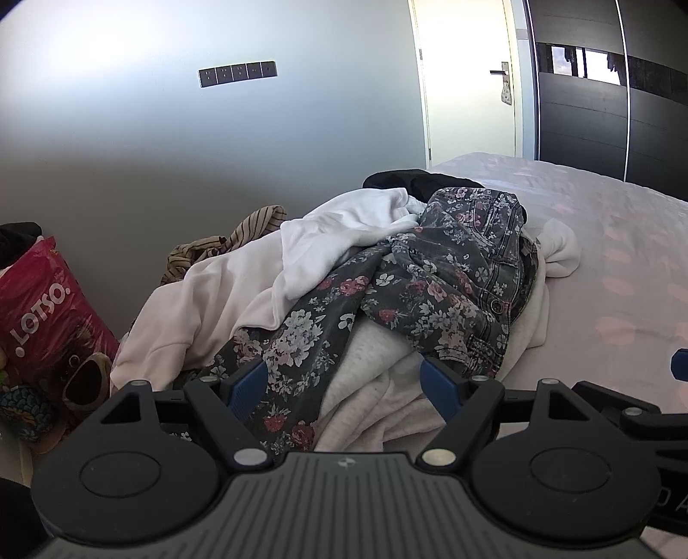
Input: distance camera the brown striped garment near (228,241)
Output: 0.48 metres
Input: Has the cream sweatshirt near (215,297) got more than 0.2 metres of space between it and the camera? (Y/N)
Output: Y
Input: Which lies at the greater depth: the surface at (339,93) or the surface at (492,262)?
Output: the surface at (339,93)
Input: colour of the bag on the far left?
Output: Pinkish red
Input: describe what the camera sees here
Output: A heap of clothes lies on a bed in a room with a door and a dark wardrobe behind, a bag and shoes at the left, and black gripper parts across the bottom.
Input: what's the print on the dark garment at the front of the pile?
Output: It has a floral print with white and red flowers on a dark background.
